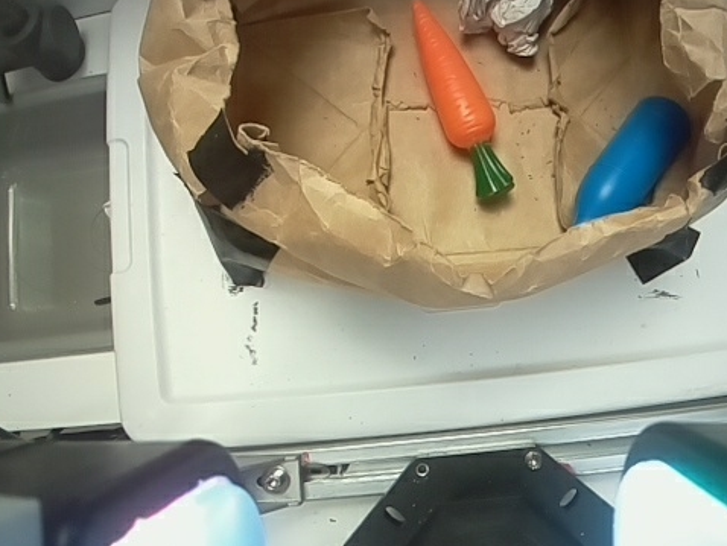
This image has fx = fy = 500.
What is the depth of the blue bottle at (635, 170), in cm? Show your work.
Actual size ~ 3.2 cm
Opposite edges: (605, 149), (654, 184)
Size in pixels = sqrt((654 - 605)**2 + (184 - 149)**2) = 60 px
Depth = focal length * actual size / size in pixels = 500 * 3.2 / 60 = 26.7 cm
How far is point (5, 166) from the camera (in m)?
0.319
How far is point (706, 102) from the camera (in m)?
0.202
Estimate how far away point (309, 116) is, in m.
0.298
